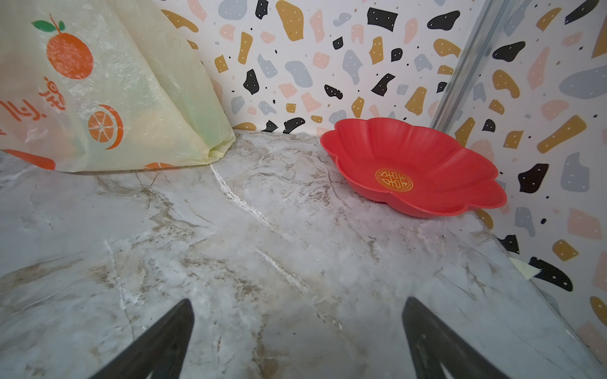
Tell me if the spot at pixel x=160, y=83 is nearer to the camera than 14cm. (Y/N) N
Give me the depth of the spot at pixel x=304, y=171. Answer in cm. 35.1cm
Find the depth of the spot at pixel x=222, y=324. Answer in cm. 17.6cm
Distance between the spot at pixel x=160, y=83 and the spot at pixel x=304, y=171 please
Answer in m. 0.233m
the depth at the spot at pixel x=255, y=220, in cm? 26.3cm
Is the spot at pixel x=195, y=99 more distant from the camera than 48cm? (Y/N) N
